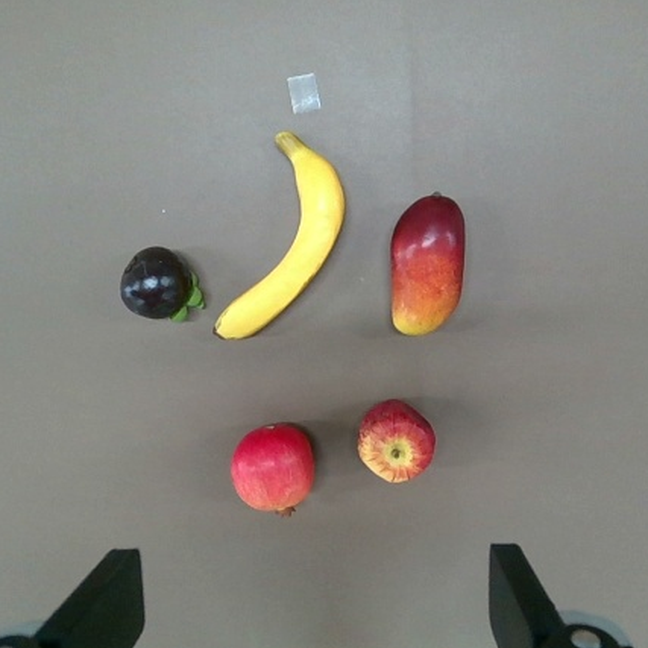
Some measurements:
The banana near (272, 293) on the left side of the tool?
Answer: yes
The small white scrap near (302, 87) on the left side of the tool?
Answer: yes
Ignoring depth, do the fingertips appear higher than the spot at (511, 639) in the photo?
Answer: yes
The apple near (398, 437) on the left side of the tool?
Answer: no
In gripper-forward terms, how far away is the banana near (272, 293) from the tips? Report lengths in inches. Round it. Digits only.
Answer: 14
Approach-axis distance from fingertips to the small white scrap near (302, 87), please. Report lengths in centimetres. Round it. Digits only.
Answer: 36
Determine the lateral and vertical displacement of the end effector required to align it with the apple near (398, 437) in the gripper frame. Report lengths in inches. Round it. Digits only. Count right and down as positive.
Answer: 2, 2
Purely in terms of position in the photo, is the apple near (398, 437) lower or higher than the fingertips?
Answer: higher
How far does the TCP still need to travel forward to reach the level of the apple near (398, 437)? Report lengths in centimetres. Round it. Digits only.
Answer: 35
